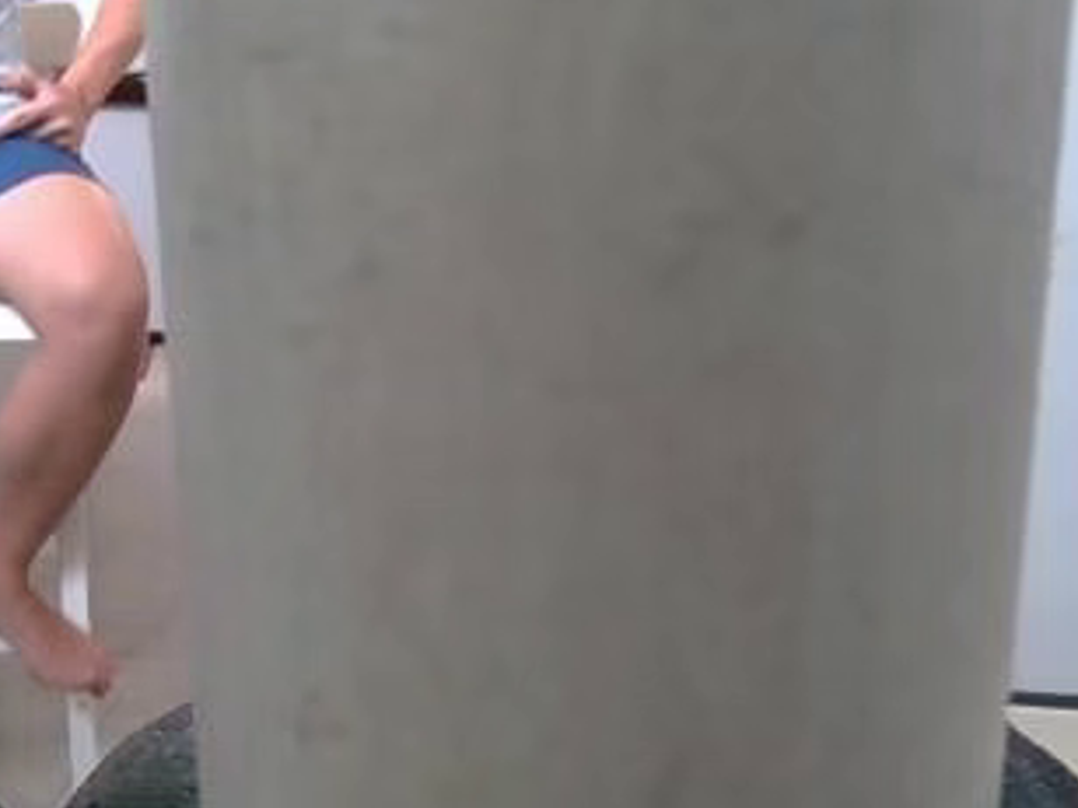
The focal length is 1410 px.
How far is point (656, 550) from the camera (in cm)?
5.3
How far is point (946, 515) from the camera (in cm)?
5.5
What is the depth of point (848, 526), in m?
0.054
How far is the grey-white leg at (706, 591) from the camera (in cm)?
5.8
